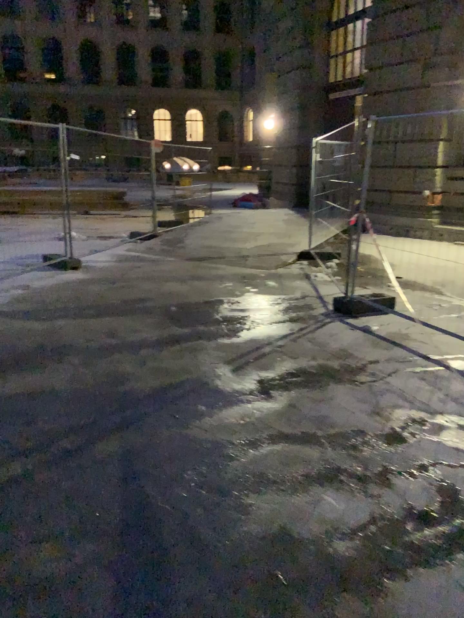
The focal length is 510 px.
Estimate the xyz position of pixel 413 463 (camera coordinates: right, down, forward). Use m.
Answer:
(0.95, 0.84, 2.67)

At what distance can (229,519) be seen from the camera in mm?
2209

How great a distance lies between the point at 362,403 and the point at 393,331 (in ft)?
5.43

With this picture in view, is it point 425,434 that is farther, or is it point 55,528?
point 425,434

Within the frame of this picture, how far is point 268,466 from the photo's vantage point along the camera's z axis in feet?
8.61

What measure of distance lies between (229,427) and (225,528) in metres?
0.88

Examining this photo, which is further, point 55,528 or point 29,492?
point 29,492

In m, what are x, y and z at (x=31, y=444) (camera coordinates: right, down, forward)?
(-1.07, 0.76, 2.75)

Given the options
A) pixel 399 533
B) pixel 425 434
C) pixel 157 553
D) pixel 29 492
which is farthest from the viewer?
pixel 425 434

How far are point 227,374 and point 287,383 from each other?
1.49 ft

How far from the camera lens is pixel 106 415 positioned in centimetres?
310

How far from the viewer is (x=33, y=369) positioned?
3732 millimetres

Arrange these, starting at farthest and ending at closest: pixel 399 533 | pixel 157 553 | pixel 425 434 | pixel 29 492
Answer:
pixel 425 434 → pixel 29 492 → pixel 399 533 → pixel 157 553

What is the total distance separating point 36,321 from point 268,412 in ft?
8.73

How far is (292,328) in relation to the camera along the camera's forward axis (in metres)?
4.78

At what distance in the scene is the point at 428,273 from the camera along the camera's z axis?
449 centimetres

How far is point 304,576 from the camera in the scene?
1.91 meters

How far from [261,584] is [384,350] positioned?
2.75 metres

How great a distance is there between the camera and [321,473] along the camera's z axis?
257 centimetres

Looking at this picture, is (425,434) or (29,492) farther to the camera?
(425,434)

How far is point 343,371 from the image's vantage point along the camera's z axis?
3832mm

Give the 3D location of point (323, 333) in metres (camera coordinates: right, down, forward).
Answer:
(0.84, 0.28, 4.66)

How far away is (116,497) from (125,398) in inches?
41.2
